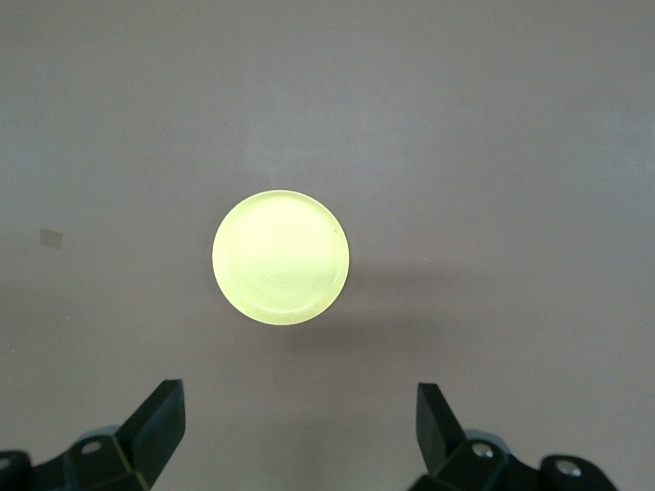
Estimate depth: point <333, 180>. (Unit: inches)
Around 21.3 inches
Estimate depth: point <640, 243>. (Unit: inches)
Around 21.6 inches
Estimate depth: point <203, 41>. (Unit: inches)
Around 20.5 inches
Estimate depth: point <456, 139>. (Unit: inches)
Around 21.0 inches
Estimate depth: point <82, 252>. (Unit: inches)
Around 21.8 inches
